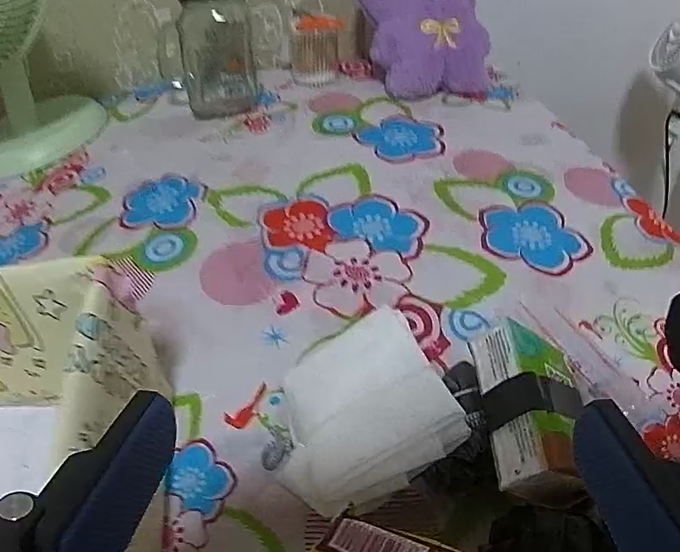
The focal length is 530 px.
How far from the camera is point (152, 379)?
229 millimetres

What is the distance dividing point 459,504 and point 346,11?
1.939 feet

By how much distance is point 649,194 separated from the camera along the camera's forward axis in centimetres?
91.0

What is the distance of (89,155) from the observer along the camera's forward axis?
49.1 cm

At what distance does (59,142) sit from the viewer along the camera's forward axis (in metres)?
0.491

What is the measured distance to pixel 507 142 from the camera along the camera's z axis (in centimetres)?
46.5

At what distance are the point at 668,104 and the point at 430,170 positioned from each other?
0.651 meters

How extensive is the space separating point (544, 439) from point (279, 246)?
23.0 centimetres

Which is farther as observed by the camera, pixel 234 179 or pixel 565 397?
pixel 234 179

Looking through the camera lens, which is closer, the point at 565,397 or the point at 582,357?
the point at 565,397

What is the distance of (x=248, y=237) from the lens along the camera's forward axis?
1.217 feet

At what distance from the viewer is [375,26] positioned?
0.552m

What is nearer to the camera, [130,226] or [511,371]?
[511,371]

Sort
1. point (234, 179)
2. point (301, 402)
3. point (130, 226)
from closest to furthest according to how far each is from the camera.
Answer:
point (301, 402) < point (130, 226) < point (234, 179)

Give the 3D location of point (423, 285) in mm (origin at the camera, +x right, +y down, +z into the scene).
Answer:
(52, 6, 326)

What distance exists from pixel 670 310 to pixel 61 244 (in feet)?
1.333

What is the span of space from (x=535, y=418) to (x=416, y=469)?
50 mm

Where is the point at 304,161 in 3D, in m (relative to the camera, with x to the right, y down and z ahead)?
(-0.031, -0.097, 0.449)

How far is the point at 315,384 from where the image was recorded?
0.769 ft

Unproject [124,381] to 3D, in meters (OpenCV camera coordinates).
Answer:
(-0.085, 0.042, 0.195)

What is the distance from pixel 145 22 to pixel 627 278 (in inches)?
23.37

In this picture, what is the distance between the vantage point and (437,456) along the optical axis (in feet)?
0.632

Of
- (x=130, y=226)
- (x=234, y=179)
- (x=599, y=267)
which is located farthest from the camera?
(x=234, y=179)
